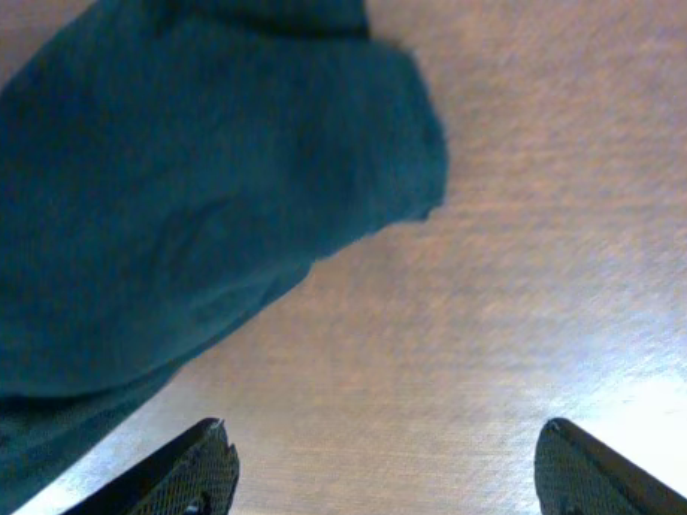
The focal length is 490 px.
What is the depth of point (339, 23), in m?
0.198
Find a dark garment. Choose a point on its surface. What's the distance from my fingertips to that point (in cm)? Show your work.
Where the fingertips would meet: at (381, 445), depth ≈ 9.5 cm
Dark garment: at (209, 139), depth ≈ 20.5 cm
Ahead = object depth - fingertip depth = 20.5 - 9.5 = 11.0 cm
Right of the fingertips ≈ -7.3 cm
Down from the fingertips ≈ -8.9 cm
Total distance = √(ahead² + right² + down²) = √(11.0² + (-7.3)² + (-8.9)²) = 15.9 cm
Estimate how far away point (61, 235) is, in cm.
22.4
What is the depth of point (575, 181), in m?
0.196
